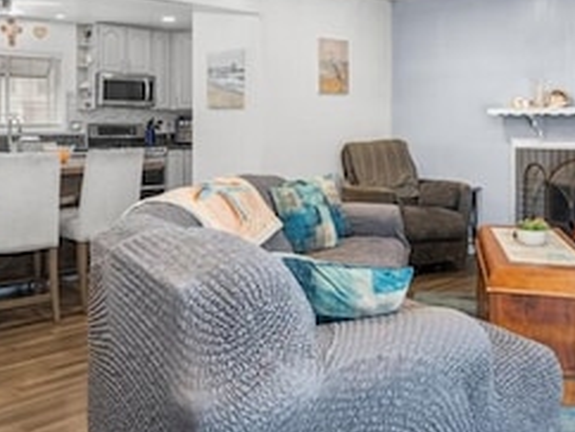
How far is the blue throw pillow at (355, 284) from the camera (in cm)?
172.9
